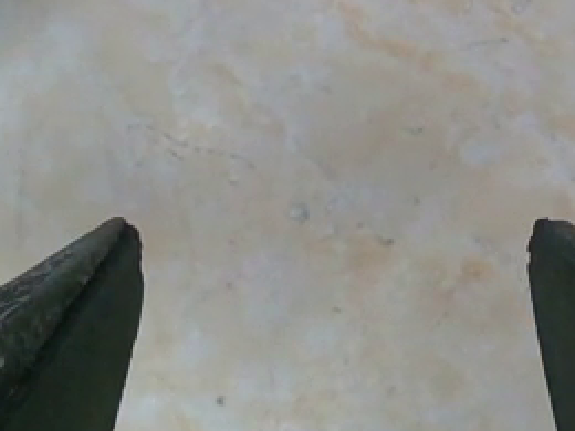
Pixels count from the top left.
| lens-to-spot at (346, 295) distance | 393 mm |
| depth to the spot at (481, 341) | 376 mm |
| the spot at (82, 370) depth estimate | 120 mm |
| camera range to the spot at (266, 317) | 400 mm |
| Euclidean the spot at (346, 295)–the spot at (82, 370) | 279 mm |
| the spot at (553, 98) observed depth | 391 mm |
